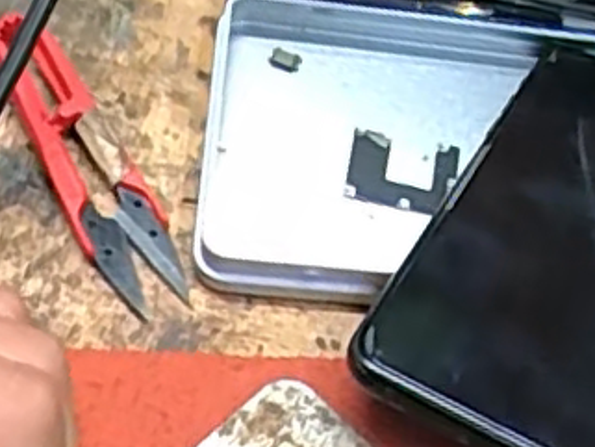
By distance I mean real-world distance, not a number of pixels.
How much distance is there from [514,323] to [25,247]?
5.13 inches

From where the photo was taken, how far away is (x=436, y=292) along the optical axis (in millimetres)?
263

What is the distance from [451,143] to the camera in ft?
1.048

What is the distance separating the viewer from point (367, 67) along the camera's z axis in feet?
1.099

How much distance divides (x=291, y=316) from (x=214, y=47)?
0.315 ft

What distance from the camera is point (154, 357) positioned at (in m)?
0.265

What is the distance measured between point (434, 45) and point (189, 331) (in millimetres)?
128

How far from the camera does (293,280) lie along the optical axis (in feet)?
0.911

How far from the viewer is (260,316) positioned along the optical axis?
0.280 metres

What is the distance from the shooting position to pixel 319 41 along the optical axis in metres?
0.339

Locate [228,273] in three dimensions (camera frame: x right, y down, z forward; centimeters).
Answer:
(-1.8, 1.3, 27.8)

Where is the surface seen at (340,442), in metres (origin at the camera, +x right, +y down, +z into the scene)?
(0.010, 0.052, 0.254)

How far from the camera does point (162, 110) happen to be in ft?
1.037

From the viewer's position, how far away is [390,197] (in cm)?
30.6

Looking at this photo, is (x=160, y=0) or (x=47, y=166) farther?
(x=160, y=0)

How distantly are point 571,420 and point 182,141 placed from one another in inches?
5.46

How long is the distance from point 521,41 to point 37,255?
0.547 ft

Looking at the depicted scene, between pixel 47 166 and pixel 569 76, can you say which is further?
pixel 569 76

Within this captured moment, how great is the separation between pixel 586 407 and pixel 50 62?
0.179m

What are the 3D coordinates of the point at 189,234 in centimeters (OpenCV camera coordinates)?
(-3.0, 0.3, 29.4)
